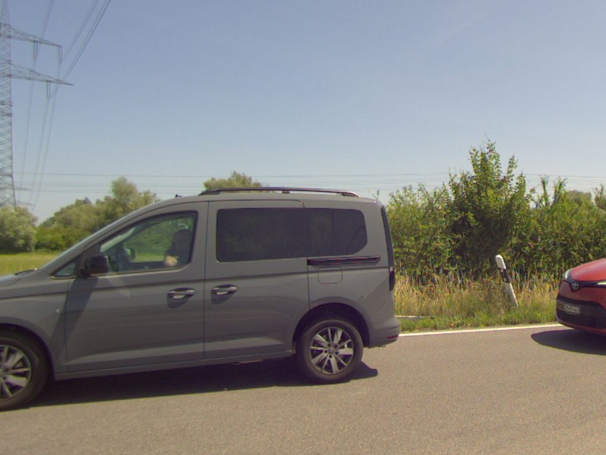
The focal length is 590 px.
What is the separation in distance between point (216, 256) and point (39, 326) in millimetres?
1487

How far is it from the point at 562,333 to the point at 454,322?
5.87ft

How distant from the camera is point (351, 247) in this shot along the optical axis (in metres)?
7.08

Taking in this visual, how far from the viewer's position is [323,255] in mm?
5841

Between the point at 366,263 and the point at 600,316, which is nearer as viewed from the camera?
the point at 366,263

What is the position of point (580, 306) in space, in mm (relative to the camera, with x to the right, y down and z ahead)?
(3543, 974, 7050)

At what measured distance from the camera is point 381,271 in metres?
5.91

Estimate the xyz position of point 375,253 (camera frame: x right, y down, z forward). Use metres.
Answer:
(0.73, 0.25, 5.90)

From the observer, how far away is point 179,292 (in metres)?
5.51

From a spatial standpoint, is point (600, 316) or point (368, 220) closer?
point (368, 220)

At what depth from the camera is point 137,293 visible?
5471 mm

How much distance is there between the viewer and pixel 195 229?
18.6 feet

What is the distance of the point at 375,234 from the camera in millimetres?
5928

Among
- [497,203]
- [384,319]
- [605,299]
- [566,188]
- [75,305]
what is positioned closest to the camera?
[75,305]

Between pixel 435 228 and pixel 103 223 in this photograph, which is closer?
pixel 103 223

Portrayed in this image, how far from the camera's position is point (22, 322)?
17.6 feet

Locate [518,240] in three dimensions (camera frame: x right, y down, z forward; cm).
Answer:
(711, 42, 1858)

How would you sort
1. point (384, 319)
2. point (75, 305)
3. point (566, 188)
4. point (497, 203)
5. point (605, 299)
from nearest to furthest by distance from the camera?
point (75, 305), point (384, 319), point (605, 299), point (497, 203), point (566, 188)

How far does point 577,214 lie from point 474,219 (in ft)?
12.8

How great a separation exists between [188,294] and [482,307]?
5523 millimetres

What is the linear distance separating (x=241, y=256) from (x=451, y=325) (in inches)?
162

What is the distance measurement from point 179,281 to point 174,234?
69 centimetres

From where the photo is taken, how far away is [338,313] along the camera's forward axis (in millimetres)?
5895
